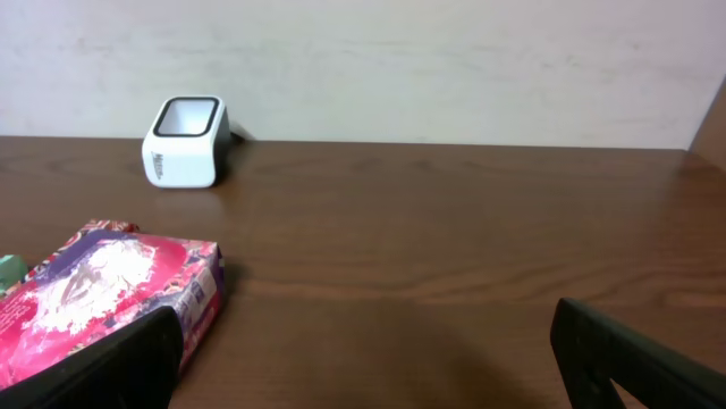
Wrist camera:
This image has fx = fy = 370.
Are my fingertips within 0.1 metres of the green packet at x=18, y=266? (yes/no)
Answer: No.
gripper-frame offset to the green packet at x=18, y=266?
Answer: Left 0.277 metres; down 0.098 metres; forward 0.173 metres.
